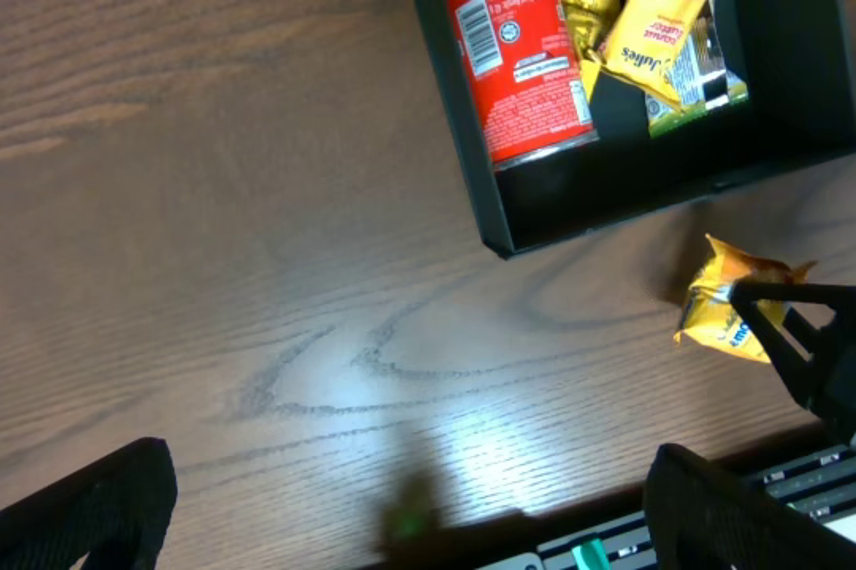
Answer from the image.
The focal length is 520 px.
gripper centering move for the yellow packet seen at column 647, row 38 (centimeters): right: 13, up: 7
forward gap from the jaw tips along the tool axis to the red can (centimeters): 22
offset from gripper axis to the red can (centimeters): right: 6, up: 6
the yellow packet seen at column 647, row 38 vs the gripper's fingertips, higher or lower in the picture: higher
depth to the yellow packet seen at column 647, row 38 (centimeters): 28
